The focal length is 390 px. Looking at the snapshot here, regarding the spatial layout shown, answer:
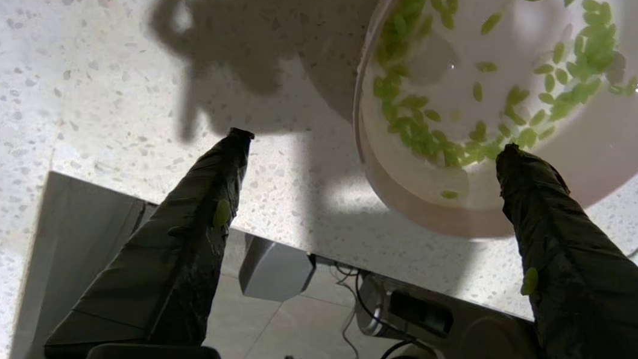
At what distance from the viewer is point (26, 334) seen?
0.240 metres

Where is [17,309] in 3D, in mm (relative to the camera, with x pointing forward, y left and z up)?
(216, 165, -71)

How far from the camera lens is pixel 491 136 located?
17.3 cm

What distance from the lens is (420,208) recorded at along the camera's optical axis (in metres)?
0.154

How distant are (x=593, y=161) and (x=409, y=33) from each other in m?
0.093

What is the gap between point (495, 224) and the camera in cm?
15.9

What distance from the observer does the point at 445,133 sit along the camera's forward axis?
0.171 m

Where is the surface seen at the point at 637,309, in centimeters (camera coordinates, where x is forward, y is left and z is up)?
(7.3, -6.2, -2.5)

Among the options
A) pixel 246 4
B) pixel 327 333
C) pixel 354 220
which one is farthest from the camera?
pixel 327 333

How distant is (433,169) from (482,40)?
0.056 meters

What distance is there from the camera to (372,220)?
206 millimetres

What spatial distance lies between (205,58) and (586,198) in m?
0.161

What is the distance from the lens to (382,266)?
0.226m

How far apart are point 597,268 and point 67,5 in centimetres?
17.7

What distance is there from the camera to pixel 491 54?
15.7cm

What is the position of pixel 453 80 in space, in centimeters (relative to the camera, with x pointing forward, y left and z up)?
(16.2, -5.6, 4.1)

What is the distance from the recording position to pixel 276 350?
70.45 inches

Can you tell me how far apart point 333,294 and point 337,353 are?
457 millimetres

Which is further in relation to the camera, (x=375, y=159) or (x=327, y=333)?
(x=327, y=333)

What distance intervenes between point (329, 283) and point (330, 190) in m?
1.398

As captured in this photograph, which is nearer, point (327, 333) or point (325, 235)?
point (325, 235)

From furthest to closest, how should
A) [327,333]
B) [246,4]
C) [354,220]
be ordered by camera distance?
1. [327,333]
2. [354,220]
3. [246,4]
